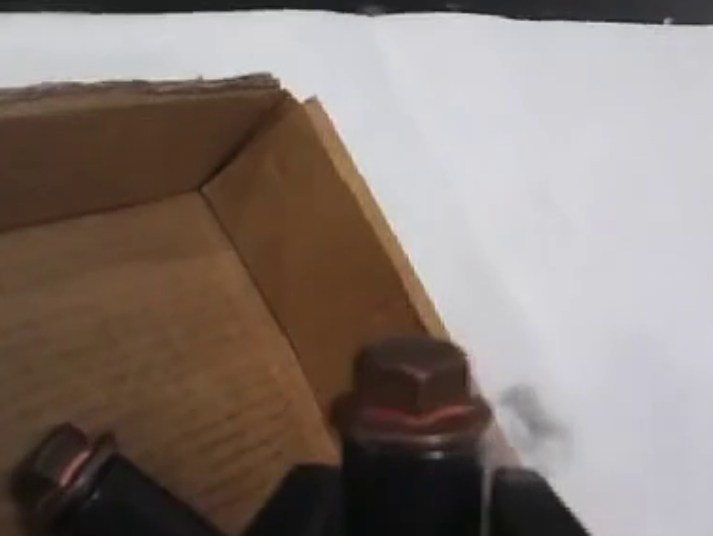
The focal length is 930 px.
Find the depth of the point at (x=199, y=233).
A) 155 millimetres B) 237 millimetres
B
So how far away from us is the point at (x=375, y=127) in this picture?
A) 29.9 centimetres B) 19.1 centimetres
A
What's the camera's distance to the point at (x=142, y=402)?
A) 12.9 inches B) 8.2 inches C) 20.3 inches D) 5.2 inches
B
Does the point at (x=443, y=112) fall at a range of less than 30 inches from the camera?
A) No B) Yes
B
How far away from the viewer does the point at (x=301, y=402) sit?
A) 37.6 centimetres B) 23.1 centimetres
B
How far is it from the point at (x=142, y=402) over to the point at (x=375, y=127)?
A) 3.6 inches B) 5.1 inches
B
